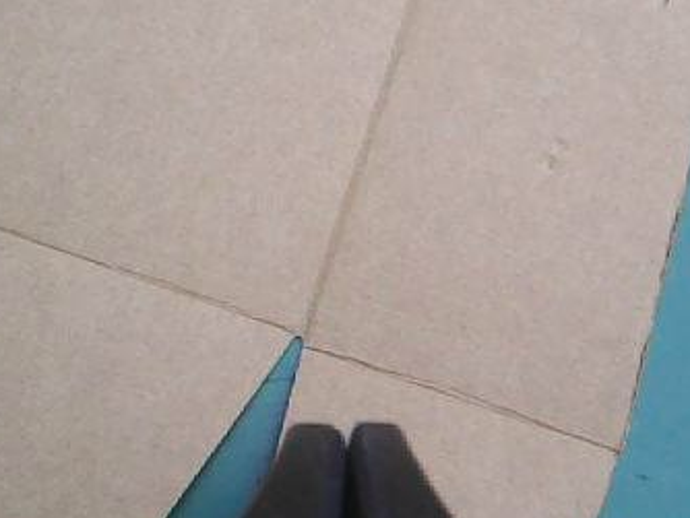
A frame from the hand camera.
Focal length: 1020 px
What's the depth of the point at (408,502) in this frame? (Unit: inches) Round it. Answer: 4 inches
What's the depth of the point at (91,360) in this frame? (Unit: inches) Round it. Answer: 9 inches
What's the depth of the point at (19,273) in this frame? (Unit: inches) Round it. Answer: 9 inches
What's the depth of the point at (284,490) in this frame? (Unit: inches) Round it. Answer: 4 inches
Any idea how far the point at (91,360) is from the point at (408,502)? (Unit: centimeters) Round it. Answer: 14 centimeters
